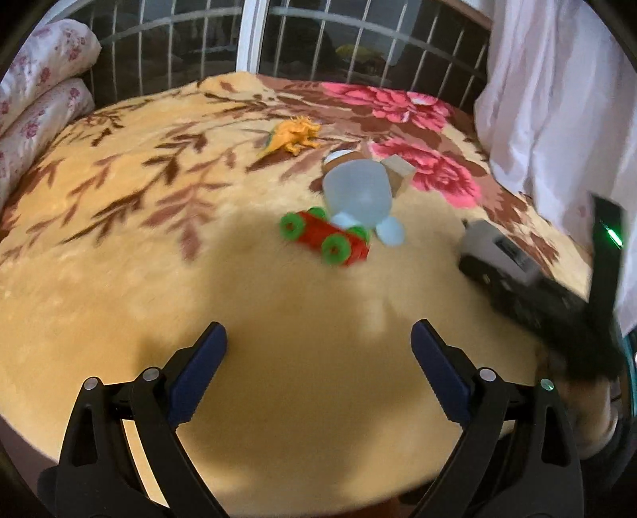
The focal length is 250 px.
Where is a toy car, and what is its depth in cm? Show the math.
Pixel: (325, 237)
Opposite edges: (284, 216), (367, 255)
Size in the image = sqrt((367 - 284)^2 + (255 - 216)^2) = 92 px
True size: about 6.6 cm
Depth = focal length * true size / size in the image = 250 * 6.6 / 92 = 17.9 cm
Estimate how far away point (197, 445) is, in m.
0.076
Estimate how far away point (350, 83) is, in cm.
60.5
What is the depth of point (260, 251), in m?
0.170
